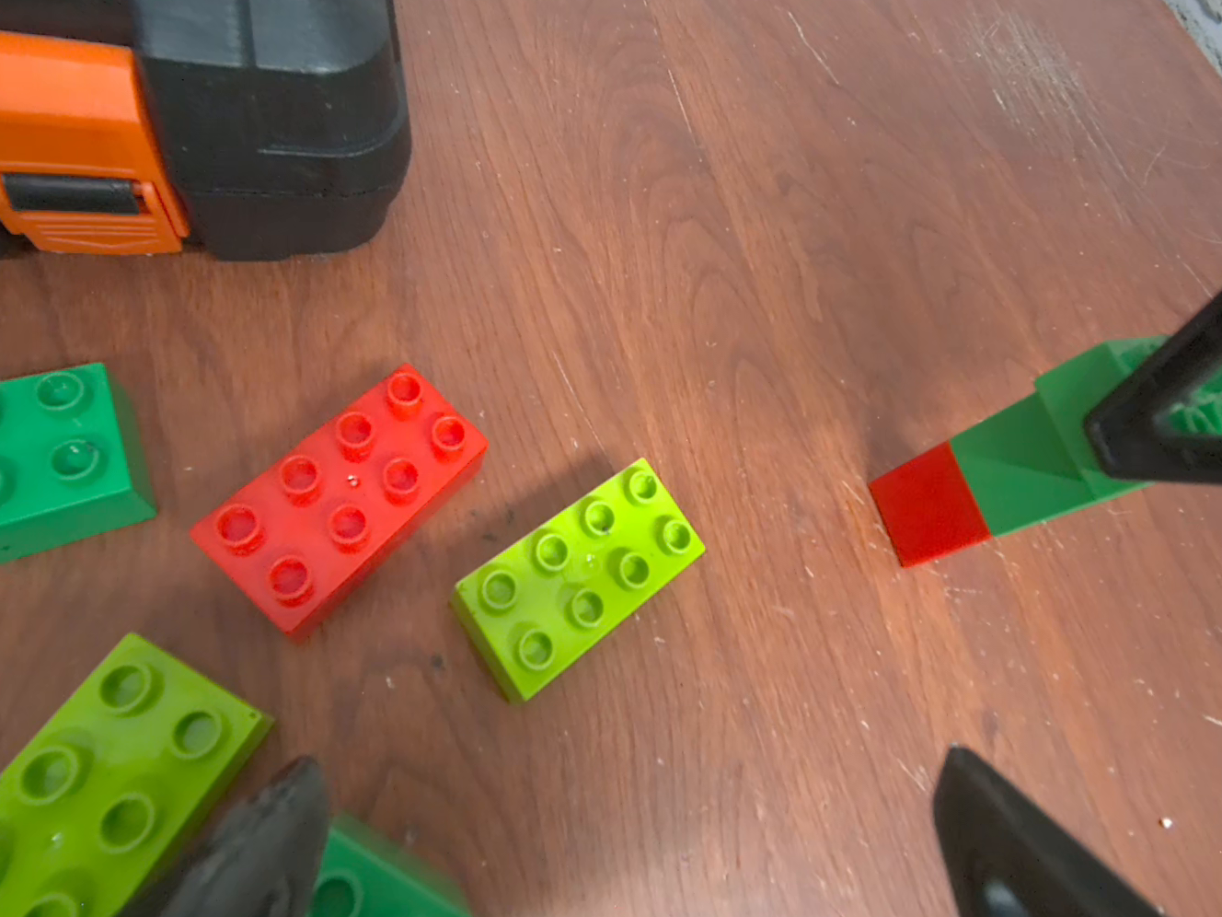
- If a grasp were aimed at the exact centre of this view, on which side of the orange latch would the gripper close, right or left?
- right
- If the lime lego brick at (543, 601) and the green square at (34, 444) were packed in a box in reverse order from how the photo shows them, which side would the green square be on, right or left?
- right
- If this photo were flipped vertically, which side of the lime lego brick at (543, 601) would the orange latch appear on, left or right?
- left
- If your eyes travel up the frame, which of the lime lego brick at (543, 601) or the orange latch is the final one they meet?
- the orange latch
